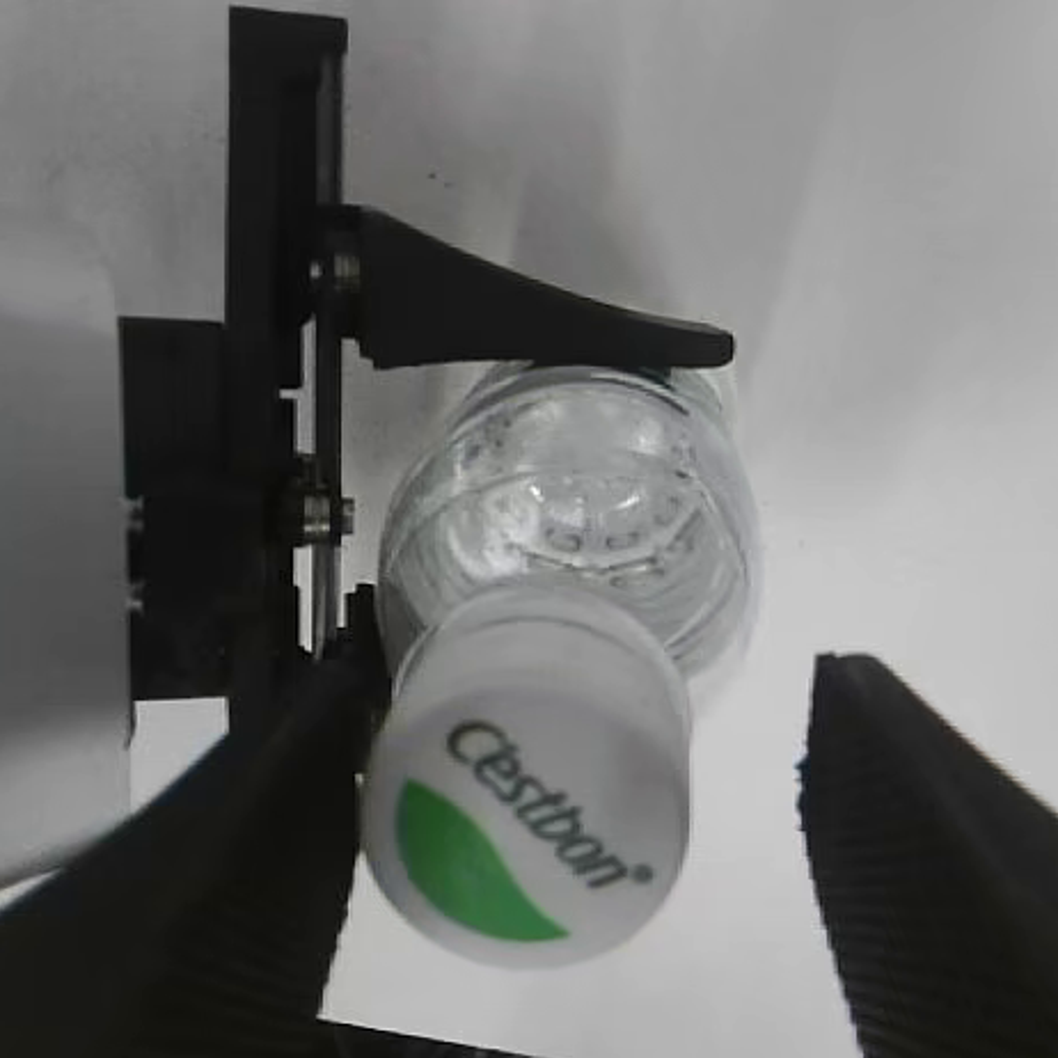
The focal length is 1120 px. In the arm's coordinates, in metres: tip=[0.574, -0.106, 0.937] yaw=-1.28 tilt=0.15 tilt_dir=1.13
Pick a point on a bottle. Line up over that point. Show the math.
Bottle: pixel (537, 823)
Where the gripper would land: (586, 744)
Offset right in the picture ~ -0.003 m
Offset up in the picture ~ 0.002 m
Picture right, in the arm's axes = (cos(yaw), sin(yaw)) = (cos(-1.28), sin(-1.28)) = (0.287, -0.958)
Picture up, in the arm's axes = (-sin(yaw), cos(yaw)) = (0.958, 0.287)
Move = offset right * picture right + offset up * picture up = -0.003 * (0.287, -0.958) + 0.002 * (0.958, 0.287) = (0.001, 0.003) m
Goal = tip + move = (0.574, -0.106) + (0.001, 0.003) = (0.575, -0.103) m
Distance to move = sqrt(0.001**2 + 0.003**2) = 0.003 m
Lined up already (within 0.02 m)? 0.003 < 0.02, so yes
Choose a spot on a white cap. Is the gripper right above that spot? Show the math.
White cap: pixel (527, 772)
Where the gripper would land: (586, 744)
Offset right in the picture ~ -0.004 m
Offset up in the picture ~ 0.007 m (measured in the arm's xy plane; from this camera angle, the point appears below the landing spot)
Picture right, in the arm's axes = (cos(yaw), sin(yaw)) = (cos(-1.28), sin(-1.28)) = (0.287, -0.958)
Picture up, in the arm's axes = (-sin(yaw), cos(yaw)) = (0.958, 0.287)
Move = offset right * picture right + offset up * picture up = -0.004 * (0.287, -0.958) + 0.007 * (0.958, 0.287) = (0.006, 0.006) m
Goal = tip + move = (0.574, -0.106) + (0.006, 0.006) = (0.580, -0.100) m
Distance to move = sqrt(0.006**2 + 0.006**2) = 0.008 m
Lined up (within 0.02 m)? 0.008 < 0.02, so yes
